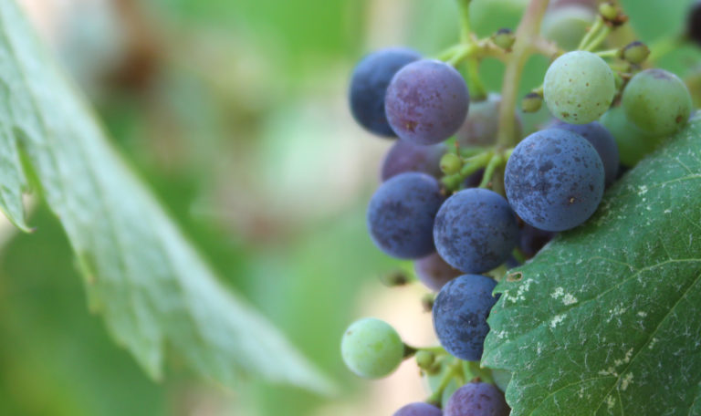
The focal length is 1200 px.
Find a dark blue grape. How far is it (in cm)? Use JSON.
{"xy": [554, 180], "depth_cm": 15.5}
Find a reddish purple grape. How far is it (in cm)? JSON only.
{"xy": [426, 102], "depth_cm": 16.9}
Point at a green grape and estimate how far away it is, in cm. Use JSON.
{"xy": [579, 88], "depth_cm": 15.8}
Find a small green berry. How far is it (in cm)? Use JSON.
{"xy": [371, 348], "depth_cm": 16.9}
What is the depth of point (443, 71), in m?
0.17
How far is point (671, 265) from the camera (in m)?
0.15
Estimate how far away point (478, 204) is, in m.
0.16
